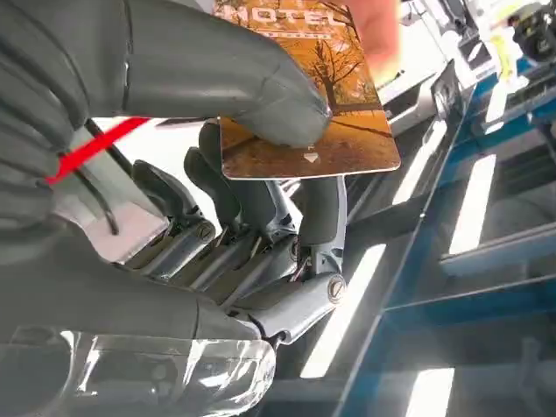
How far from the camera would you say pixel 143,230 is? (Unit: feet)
It's 5 feet away.

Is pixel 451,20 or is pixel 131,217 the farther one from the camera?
Pixel 451,20 lies farther out.

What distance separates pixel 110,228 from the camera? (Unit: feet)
It's about 5 feet away.

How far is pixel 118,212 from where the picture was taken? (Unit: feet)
About 5 feet.

